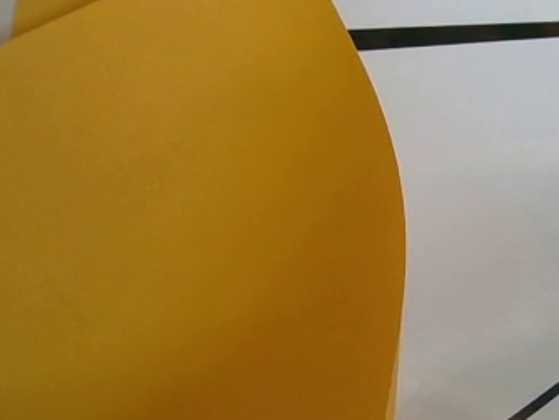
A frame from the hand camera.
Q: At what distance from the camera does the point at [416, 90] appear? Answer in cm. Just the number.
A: 13.7
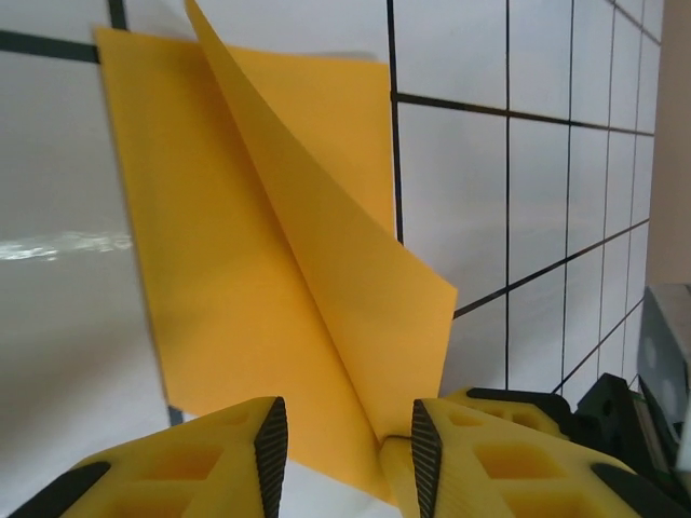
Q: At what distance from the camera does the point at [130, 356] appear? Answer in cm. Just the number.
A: 10.5
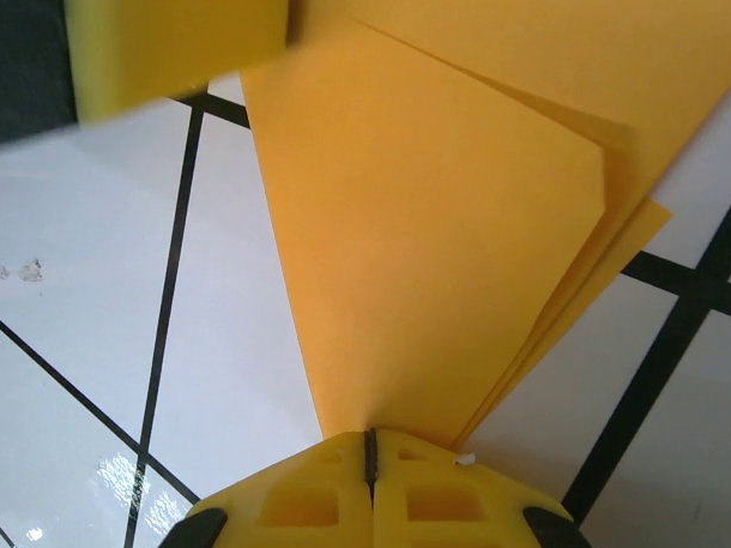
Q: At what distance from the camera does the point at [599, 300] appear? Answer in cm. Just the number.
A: 7.0
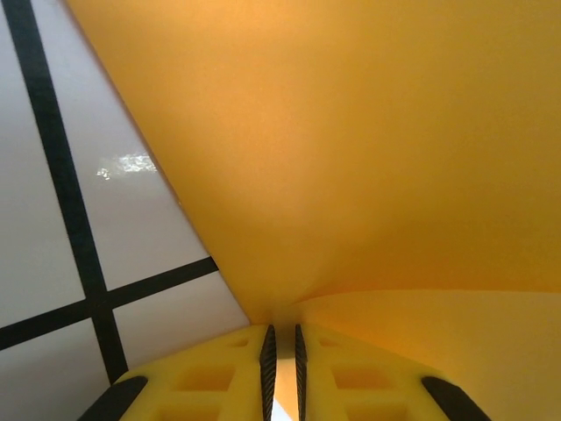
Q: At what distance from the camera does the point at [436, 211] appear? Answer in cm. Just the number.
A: 9.9
